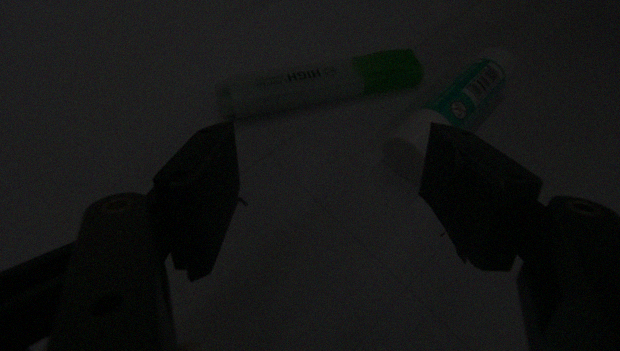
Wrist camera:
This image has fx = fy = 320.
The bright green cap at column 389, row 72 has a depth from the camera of 183 mm.
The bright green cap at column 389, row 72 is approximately 23 mm in width.
